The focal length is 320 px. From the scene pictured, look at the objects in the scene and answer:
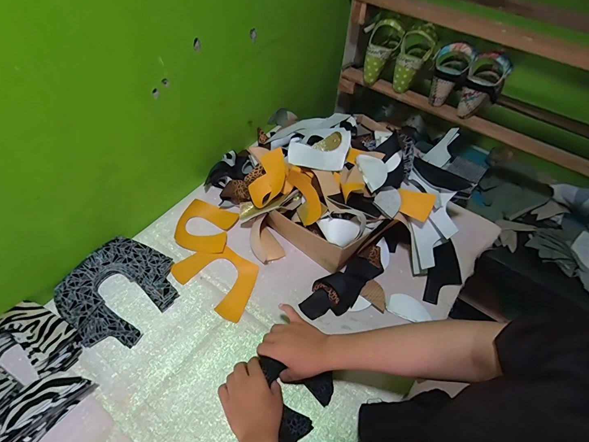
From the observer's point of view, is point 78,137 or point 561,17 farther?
point 561,17

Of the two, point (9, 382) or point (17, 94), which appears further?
point (9, 382)

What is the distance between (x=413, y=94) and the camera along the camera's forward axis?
0.867 metres

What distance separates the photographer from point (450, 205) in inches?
30.01

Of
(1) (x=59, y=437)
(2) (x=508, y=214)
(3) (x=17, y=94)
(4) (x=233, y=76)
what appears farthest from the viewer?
(2) (x=508, y=214)

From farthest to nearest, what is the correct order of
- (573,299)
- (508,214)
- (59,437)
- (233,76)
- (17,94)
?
(508,214) → (573,299) → (233,76) → (59,437) → (17,94)

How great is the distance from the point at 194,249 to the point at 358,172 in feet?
1.236

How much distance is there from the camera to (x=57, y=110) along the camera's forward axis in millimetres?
431

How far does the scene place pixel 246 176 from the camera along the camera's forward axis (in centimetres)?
76.1

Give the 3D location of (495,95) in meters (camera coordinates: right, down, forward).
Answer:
(0.507, -0.315, 0.840)

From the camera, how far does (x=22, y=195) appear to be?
45.7 cm

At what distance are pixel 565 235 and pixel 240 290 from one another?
0.888 m

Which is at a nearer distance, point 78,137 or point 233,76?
point 78,137

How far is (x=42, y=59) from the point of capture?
398mm

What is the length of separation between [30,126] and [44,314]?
0.327m

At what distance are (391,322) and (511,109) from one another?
2.292ft

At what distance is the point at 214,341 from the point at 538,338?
0.467m

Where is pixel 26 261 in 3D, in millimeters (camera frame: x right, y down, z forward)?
(-458, 69, 526)

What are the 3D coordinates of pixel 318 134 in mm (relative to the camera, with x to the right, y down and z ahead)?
(52, -191, 722)

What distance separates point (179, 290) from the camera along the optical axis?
61.3 cm

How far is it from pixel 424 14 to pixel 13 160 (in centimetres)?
83.8

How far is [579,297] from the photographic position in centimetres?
80.8

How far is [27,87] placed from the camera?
0.397 meters
